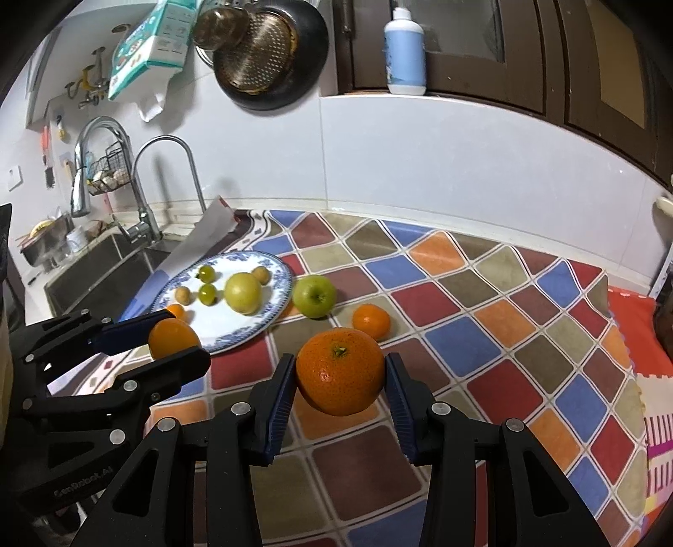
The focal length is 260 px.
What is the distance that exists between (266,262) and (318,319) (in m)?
0.143

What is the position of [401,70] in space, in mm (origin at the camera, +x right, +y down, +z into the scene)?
(90, -318, 269)

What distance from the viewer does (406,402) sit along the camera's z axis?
8.3cm

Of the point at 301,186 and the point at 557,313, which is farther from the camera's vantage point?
the point at 301,186

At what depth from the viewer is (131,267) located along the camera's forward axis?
487 mm

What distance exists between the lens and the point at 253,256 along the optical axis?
40.4cm

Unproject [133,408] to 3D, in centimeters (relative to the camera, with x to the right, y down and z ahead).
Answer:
(-8.8, 5.1, 7.5)

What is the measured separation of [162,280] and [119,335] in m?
0.347

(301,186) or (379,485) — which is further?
(301,186)

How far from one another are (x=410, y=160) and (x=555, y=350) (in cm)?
33.6

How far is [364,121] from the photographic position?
336mm

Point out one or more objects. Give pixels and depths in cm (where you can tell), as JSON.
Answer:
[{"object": "colourful checked mat", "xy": [484, 337], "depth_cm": 26.3}, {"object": "plate", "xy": [274, 314], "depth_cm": 29.3}, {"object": "sink", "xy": [93, 269]}]

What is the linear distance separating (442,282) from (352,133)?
26.7 centimetres

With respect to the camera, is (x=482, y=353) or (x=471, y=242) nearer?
(x=482, y=353)

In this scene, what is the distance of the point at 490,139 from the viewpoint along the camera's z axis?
28.2cm

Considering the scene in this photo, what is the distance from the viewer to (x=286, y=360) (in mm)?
113

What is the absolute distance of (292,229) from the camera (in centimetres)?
46.9

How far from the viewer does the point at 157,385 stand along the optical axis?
93 millimetres
